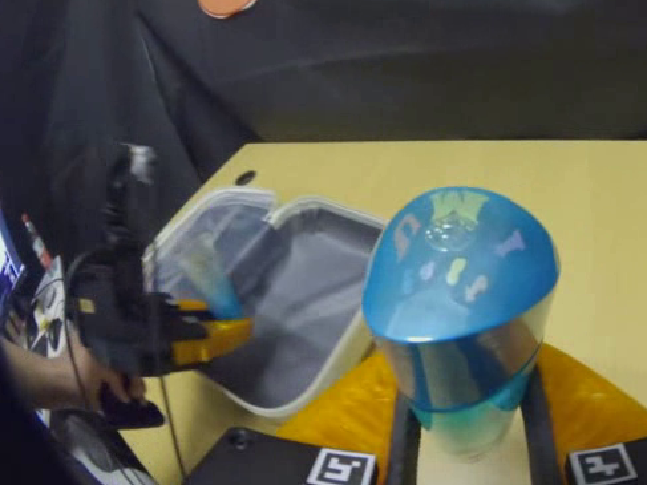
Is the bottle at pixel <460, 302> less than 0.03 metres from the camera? No.
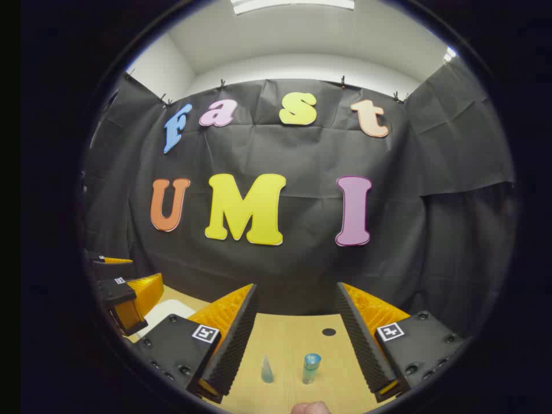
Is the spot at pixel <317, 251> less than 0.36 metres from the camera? No.
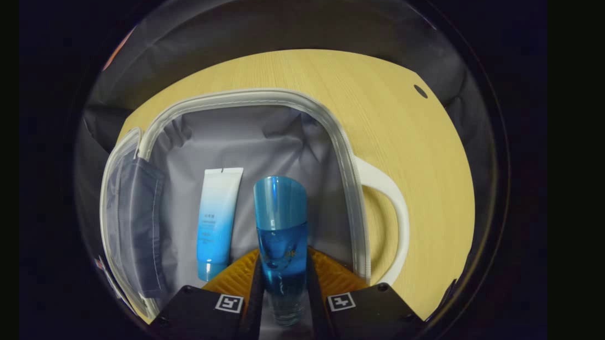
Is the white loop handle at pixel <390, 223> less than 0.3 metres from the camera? Yes.
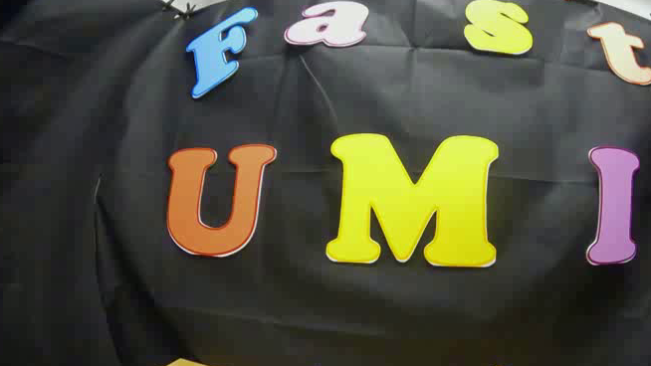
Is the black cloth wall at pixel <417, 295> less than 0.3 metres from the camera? No.
